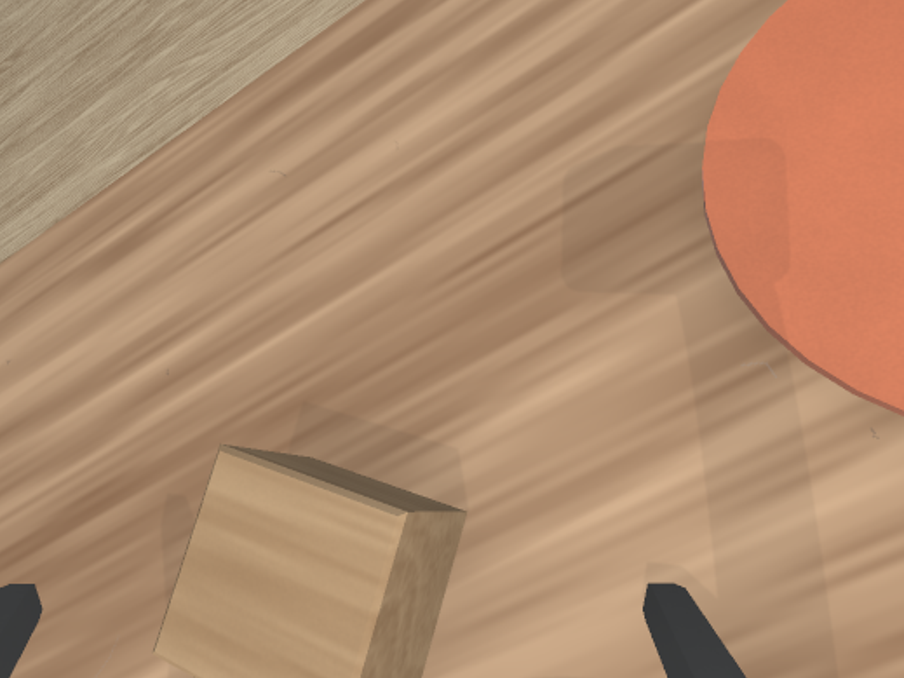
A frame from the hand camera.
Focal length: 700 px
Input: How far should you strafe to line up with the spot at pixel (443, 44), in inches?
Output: 0.9 inches to the right
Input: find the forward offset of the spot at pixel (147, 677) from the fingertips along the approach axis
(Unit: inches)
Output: 0.8 inches
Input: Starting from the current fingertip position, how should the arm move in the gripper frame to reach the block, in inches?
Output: 0.1 inches to the left, then 0.3 inches up, then 0.3 inches back
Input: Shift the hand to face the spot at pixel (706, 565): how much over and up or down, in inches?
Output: 2.6 inches to the right, then 0.1 inches up
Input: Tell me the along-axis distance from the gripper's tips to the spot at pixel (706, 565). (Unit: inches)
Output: 0.2 inches
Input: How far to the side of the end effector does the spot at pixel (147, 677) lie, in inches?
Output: 1.9 inches to the left
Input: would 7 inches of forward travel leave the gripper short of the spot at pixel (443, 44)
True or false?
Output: False
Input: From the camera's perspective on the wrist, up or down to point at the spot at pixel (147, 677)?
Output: Down
